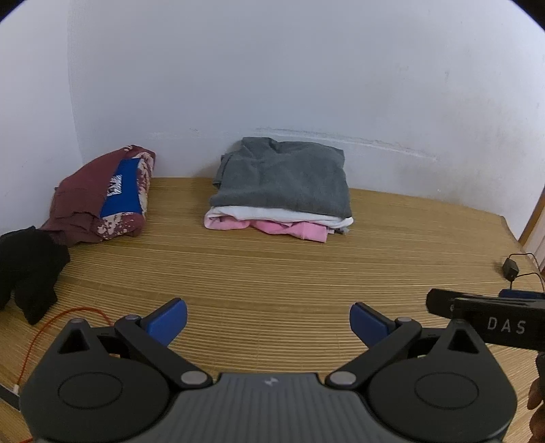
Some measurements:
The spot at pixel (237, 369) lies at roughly 280 millimeters from the camera.
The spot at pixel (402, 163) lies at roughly 627 millimeters from the camera.
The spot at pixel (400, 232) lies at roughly 498 millimeters from the camera.
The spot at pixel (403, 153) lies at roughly 609 millimeters from the camera.
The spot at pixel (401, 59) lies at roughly 459 millimeters from the camera.
